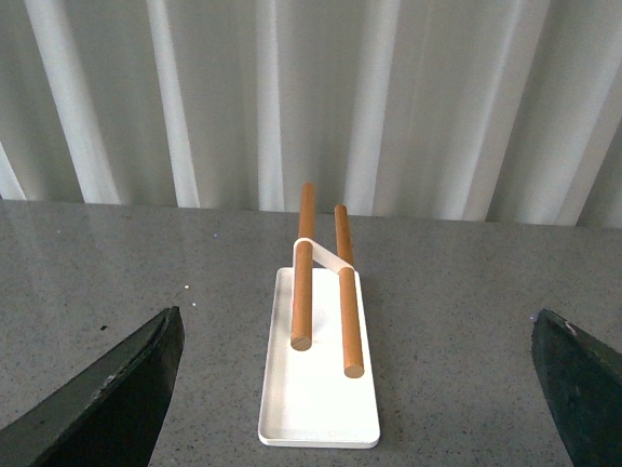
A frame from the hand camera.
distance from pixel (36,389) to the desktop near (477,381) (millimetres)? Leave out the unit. 434
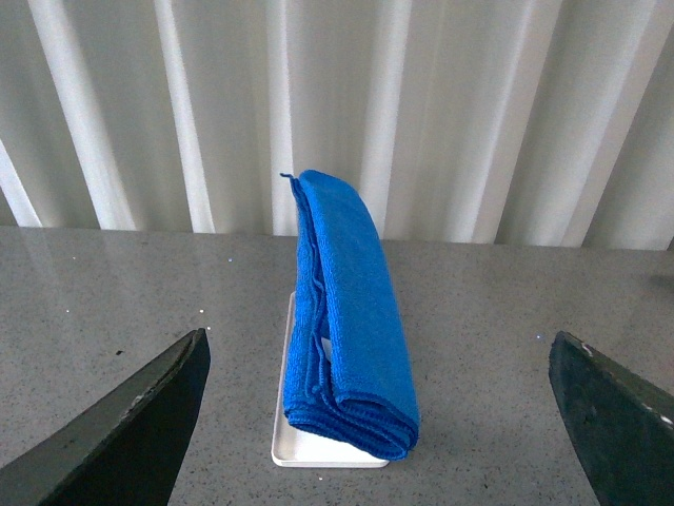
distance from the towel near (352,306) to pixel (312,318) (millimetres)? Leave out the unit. 33
